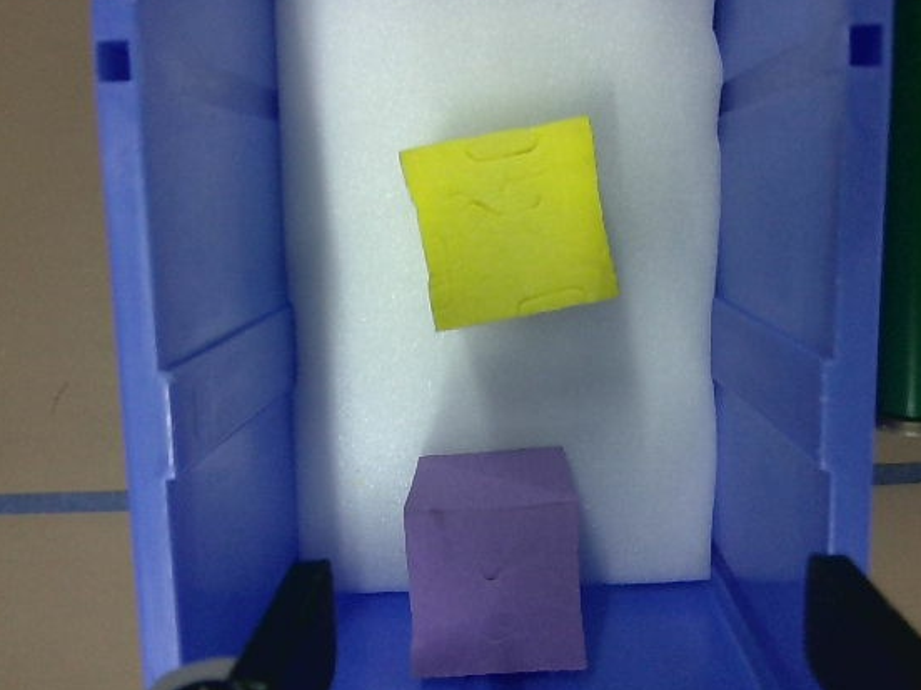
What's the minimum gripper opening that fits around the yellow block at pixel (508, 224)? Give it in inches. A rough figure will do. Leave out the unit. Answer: 2
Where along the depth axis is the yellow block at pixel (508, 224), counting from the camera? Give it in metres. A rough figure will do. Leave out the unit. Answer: 0.24
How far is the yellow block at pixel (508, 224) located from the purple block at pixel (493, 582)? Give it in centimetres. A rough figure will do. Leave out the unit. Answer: 12
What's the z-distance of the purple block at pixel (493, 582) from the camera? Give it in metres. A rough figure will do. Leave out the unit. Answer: 0.26
